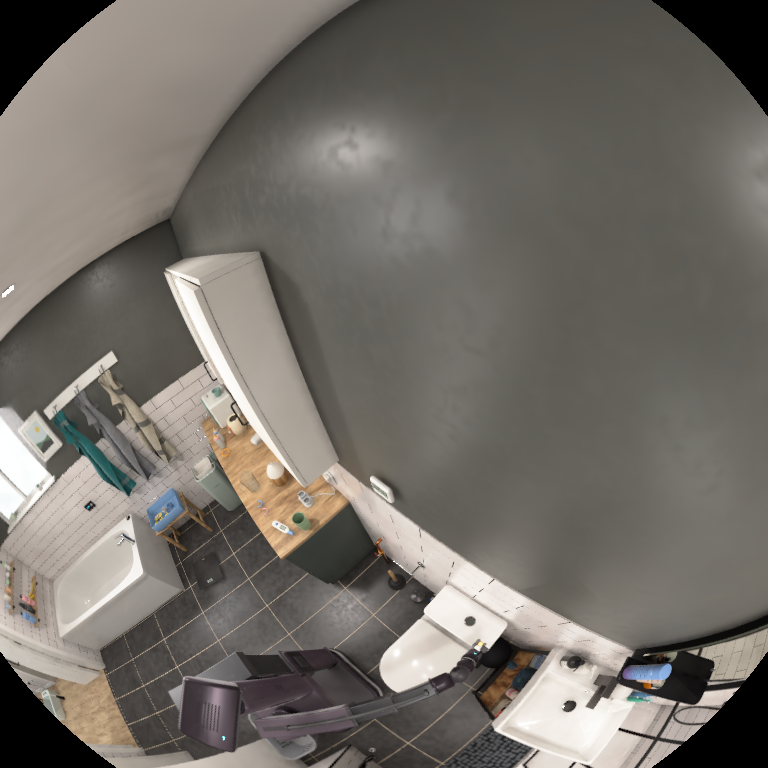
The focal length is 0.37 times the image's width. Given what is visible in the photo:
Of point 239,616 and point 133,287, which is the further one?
point 239,616

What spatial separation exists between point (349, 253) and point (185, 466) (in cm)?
264.4

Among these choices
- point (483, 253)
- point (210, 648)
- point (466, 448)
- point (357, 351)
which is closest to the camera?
point (483, 253)

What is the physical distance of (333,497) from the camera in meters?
1.441

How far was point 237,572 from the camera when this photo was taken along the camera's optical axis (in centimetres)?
181.0

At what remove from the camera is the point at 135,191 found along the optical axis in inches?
18.36

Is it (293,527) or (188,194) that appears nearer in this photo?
(188,194)

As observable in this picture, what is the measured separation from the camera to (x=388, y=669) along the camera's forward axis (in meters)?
0.930

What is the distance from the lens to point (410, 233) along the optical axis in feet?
0.885

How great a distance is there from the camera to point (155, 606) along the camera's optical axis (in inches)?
53.68

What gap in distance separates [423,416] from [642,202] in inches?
16.01

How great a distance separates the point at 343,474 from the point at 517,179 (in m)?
1.135

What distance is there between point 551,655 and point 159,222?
3240 millimetres

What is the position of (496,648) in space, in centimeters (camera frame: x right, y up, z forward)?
(64.9, -152.5, 102.0)

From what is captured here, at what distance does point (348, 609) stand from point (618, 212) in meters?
2.309

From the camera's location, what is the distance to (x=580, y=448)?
0.840 feet

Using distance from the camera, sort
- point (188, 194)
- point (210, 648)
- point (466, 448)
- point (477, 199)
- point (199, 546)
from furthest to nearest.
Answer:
point (199, 546), point (210, 648), point (188, 194), point (466, 448), point (477, 199)

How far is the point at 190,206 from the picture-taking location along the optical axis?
802mm

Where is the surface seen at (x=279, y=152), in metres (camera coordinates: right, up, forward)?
(-0.164, 0.364, 0.316)

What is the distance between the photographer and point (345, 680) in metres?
0.990

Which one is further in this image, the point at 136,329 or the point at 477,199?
the point at 136,329

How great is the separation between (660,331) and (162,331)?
2.385 m

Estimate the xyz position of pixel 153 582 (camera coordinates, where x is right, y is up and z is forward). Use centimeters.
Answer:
(-189.4, -163.1, 134.0)
